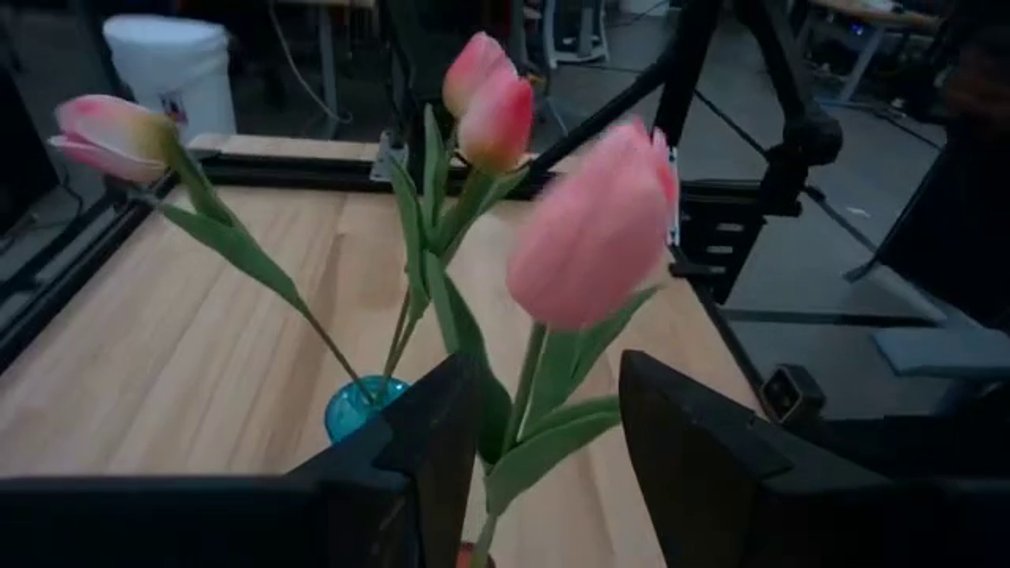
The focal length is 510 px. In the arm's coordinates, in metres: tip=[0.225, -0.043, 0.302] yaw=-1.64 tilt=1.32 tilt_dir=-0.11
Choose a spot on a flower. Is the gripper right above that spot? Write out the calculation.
Flower: pixel (587, 254)
Where the gripper would land: below the image
Gap right in the image ≈ 0.004 m
Gap up in the image ≈ 0.015 m
Image right, in the arm's axes = (cos(yaw), sin(yaw)) = (cos(-1.64), sin(-1.64)) = (-0.069, -0.998)
Image up, in the arm's axes = (-sin(yaw), cos(yaw)) = (0.998, -0.069)
Move = gap right · image right + gap up · image up = 0.004 · (-0.069, -0.998) + 0.015 · (0.998, -0.069) = (0.015, -0.005) m
Goal = tip + move = (0.225, -0.043) + (0.015, -0.005) = (0.240, -0.048) m
Distance to move = √(0.015² + (-0.005)²) = 0.016 m
Lined up (within 0.02 m)? 0.016 < 0.02, so yes
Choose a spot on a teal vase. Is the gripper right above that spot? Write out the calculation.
Teal vase: pixel (349, 409)
Where the gripper would land: below the image
Gap right in the image ≈ -0.098 m
Gap up in the image ≈ 0.176 m
Image right, in the arm's axes = (cos(yaw), sin(yaw)) = (cos(-1.64), sin(-1.64)) = (-0.069, -0.998)
Image up, in the arm's axes = (-sin(yaw), cos(yaw)) = (0.998, -0.069)
Move = gap right · image right + gap up · image up = -0.098 · (-0.069, -0.998) + 0.176 · (0.998, -0.069) = (0.182, 0.086) m
Goal = tip + move = (0.225, -0.043) + (0.182, 0.086) = (0.407, 0.043) m
Distance to move = √(0.182² + 0.086²) = 0.201 m
Lined up (within 0.02 m)? 0.201 ≥ 0.02, so no
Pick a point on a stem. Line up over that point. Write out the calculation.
Stem: pixel (510, 434)
Where the gripper would land: below the image
Gap right in the image ≈ -0.001 m
Gap up in the image ≈ 0.036 m
Image right, in the arm's axes = (cos(yaw), sin(yaw)) = (cos(-1.64), sin(-1.64)) = (-0.069, -0.998)
Image up, in the arm's axes = (-sin(yaw), cos(yaw)) = (0.998, -0.069)
Move = gap right · image right + gap up · image up = -0.001 · (-0.069, -0.998) + 0.036 · (0.998, -0.069) = (0.036, -0.001) m
Goal = tip + move = (0.225, -0.043) + (0.036, -0.001) = (0.261, -0.044) m
Distance to move = √(0.036² + (-0.001)²) = 0.036 m
Lined up to begin with (within 0.02 m)? 0.036 ≥ 0.02, so no
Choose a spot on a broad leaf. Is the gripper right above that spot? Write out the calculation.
Broad leaf: pixel (534, 456)
Where the gripper would land: below the image
Gap right in the image ≈ 0.008 m
Gap up in the image ≈ 0.034 m
Image right, in the arm's axes = (cos(yaw), sin(yaw)) = (cos(-1.64), sin(-1.64)) = (-0.069, -0.998)
Image up, in the arm's axes = (-sin(yaw), cos(yaw)) = (0.998, -0.069)
Move = gap right · image right + gap up · image up = 0.008 · (-0.069, -0.998) + 0.034 · (0.998, -0.069) = (0.033, -0.010) m
Goal = tip + move = (0.225, -0.043) + (0.033, -0.010) = (0.258, -0.053) m
Distance to move = √(0.033² + (-0.010)²) = 0.034 m
Lined up (within 0.02 m)? 0.034 ≥ 0.02, so no
